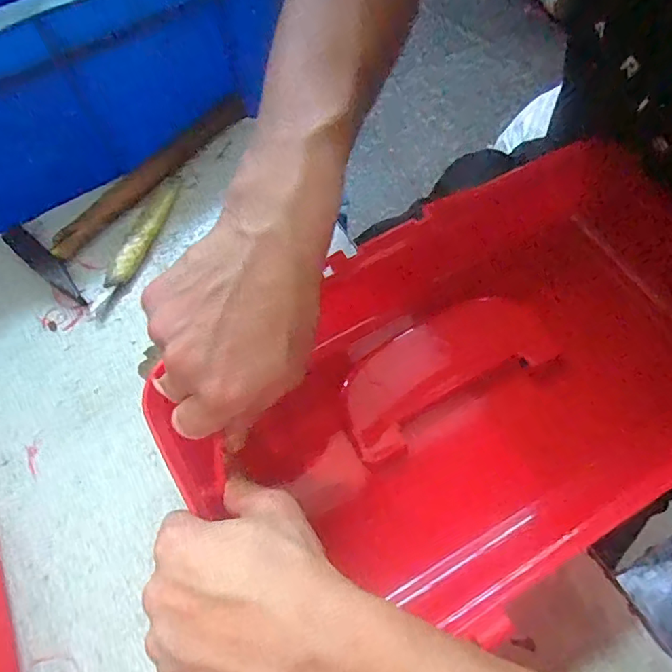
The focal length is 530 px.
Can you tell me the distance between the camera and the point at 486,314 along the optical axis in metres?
0.374

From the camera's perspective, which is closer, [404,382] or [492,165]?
[404,382]

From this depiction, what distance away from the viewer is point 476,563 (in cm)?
30.5

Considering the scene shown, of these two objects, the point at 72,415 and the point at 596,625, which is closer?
the point at 596,625

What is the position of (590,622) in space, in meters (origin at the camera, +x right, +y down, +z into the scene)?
(0.148, 0.166, 0.306)

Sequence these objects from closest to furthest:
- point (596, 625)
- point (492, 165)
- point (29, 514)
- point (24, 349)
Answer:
point (596, 625), point (29, 514), point (24, 349), point (492, 165)

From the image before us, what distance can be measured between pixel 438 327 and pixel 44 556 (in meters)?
0.297

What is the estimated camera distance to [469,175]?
52.5cm

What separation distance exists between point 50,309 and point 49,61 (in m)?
0.179

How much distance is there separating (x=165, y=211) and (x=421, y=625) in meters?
0.361

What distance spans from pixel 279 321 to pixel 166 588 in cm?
12.8

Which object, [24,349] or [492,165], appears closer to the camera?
[24,349]

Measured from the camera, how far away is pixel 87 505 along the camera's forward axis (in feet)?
1.130

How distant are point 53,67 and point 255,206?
25.2 centimetres

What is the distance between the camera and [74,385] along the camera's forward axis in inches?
14.97

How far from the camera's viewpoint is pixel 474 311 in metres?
0.375

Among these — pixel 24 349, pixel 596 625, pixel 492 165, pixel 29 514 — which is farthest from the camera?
pixel 492 165

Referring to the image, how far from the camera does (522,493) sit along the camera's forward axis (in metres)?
0.337

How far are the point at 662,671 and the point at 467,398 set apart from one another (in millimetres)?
185

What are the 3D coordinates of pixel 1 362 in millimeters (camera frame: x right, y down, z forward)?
(-251, 20, 396)

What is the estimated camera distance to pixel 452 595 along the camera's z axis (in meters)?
0.292

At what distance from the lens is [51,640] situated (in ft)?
1.023

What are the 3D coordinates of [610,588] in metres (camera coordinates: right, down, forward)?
(0.163, 0.150, 0.314)
